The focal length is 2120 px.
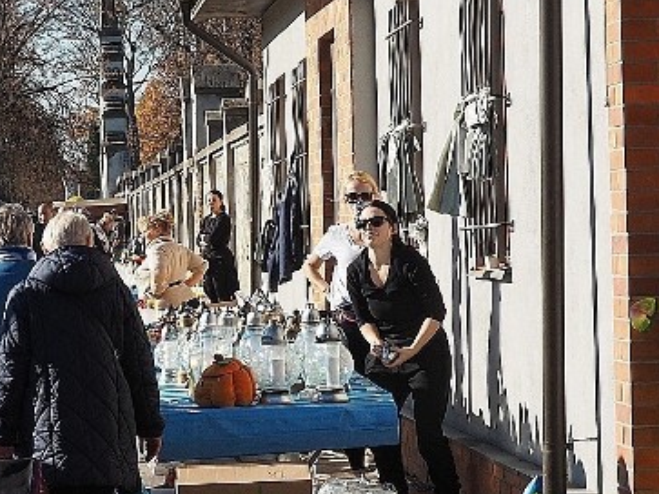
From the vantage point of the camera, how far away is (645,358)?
8082 millimetres

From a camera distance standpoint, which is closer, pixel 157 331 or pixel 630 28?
pixel 630 28

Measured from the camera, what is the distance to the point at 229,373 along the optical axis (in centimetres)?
937

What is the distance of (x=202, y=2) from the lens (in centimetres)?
2311

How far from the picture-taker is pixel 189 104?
41.8 m

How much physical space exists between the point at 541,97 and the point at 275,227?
38.4 feet

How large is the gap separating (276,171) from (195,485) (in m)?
13.3

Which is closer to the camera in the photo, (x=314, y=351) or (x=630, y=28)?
(x=630, y=28)

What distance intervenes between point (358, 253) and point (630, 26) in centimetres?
368

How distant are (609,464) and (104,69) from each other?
2644 cm

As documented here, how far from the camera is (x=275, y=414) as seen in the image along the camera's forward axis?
9.25 metres

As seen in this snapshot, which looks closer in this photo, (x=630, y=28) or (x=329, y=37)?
(x=630, y=28)

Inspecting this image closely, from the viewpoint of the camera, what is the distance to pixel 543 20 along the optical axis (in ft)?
29.1

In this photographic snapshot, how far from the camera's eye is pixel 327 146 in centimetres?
1825

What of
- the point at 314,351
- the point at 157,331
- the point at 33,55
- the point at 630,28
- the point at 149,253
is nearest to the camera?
the point at 630,28

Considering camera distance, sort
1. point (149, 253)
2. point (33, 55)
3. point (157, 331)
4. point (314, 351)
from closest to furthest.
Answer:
point (314, 351) < point (157, 331) < point (149, 253) < point (33, 55)

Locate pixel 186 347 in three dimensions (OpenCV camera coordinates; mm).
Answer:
(-710, 500, 10471)

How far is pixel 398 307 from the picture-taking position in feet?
36.2

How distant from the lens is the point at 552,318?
874 centimetres

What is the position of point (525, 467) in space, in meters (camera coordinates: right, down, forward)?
(0.92, 1.04, 10.07)

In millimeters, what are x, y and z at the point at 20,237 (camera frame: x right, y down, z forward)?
(-1393, -46, 9492)

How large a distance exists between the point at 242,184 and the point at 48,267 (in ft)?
63.0

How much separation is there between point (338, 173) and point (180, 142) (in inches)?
1051
